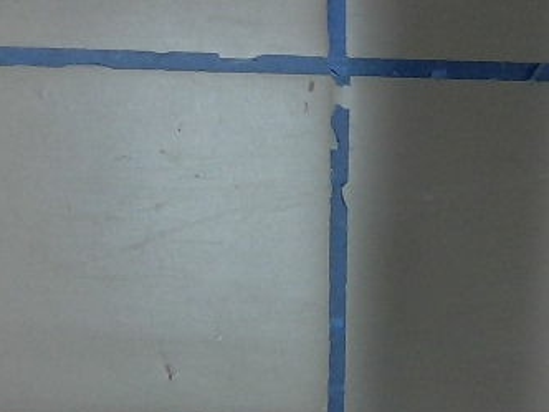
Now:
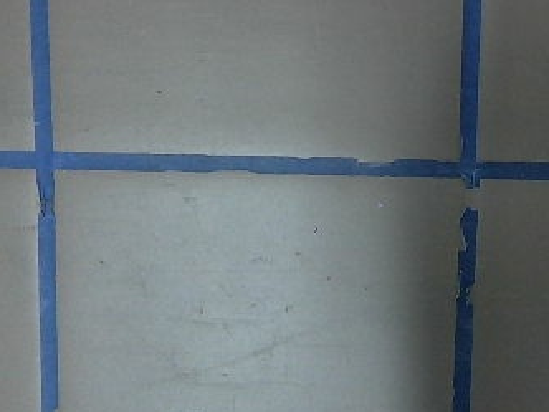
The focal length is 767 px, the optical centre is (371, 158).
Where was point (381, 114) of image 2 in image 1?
[241, 6]
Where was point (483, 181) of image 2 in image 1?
[353, 78]
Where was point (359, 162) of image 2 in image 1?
[220, 58]
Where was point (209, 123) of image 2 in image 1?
[55, 14]
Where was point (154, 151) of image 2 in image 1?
[0, 44]
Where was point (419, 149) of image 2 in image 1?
[284, 44]
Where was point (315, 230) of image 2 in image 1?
[178, 128]
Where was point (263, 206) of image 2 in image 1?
[122, 103]
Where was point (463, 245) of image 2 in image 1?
[335, 143]
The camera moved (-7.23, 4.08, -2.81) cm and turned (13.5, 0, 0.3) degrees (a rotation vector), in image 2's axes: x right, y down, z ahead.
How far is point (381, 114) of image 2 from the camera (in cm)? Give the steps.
Same point in image 1: (241, 6)
Lens distortion: small
Corrected for the turn = (241, 6) rotated by (-13.5, 0, -0.3) degrees = (243, 189)
Parallax in x = 243 − 381 = -138 px
Pixels from centre = 243 − 371 = -128 px
Depth = (focal length × move right − pixels from centre × move ahead) ÷ parallax = (767 × (-7.23) − (-128) × (-2.81)) ÷ (-138) = (-5545.41 − 359.68) ÷ (-138) = -5905.09 ÷ (-138) = 42.8 cm
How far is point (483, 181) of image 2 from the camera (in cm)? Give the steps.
Same point in image 1: (353, 78)
Lens distortion: small
Corrected for the turn = (353, 78) rotated by (-13.5, 0, -0.3) degrees = (353, 260)
Parallax in x = 353 − 483 = -130 px
Pixels from centre = 353 − 371 = -18 px
Depth = (focal length × move right − pixels from centre × move ahead) ÷ parallax = (767 × (-7.23) − (-18) × (-2.81)) ÷ (-130) = (-5545.41 − 50.58) ÷ (-130) = -5595.99 ÷ (-130) = 43.0 cm
